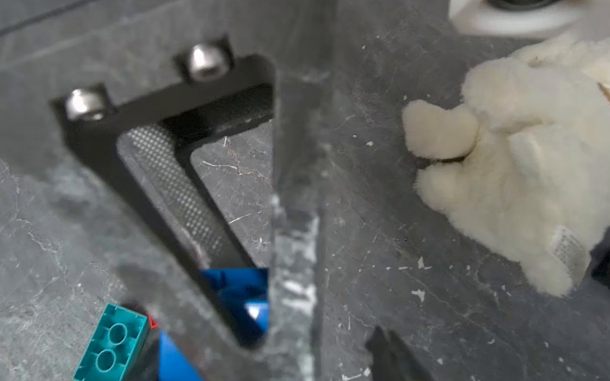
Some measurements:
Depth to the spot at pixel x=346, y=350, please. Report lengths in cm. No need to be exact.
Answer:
31
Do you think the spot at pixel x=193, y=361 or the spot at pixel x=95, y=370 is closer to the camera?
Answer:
spot at pixel x=193, y=361
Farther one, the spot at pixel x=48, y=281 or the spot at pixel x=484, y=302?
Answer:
spot at pixel x=484, y=302
